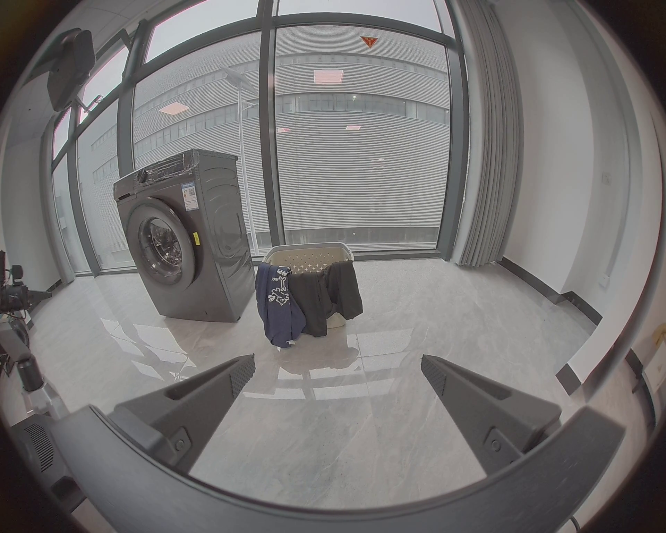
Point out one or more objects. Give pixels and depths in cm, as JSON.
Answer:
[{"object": "basket", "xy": [308, 257], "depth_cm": 92.6}, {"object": "shirt", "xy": [277, 302], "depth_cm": 66.6}, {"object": "machine", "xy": [183, 237], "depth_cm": 60.6}]

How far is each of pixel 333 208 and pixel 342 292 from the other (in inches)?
36.20

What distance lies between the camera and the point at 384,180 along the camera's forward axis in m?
1.337

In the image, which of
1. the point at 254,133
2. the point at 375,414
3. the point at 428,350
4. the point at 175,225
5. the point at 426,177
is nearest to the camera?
the point at 375,414

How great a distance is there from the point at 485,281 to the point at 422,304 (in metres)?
0.708

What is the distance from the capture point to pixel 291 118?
108.0 centimetres

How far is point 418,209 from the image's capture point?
1.457m

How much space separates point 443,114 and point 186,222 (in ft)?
6.366

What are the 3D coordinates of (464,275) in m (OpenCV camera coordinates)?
(1.062, 0.073, 1.273)

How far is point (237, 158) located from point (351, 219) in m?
0.947

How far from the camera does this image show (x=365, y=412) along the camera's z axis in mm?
495

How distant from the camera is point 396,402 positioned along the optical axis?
514mm

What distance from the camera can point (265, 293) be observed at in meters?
0.660

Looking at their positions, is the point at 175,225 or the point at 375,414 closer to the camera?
the point at 375,414

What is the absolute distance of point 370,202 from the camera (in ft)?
4.629

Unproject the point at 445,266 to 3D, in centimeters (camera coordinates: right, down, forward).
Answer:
(97.5, -0.1, 142.9)

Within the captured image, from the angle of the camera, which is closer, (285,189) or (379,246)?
(285,189)

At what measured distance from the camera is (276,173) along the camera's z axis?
4.062 feet
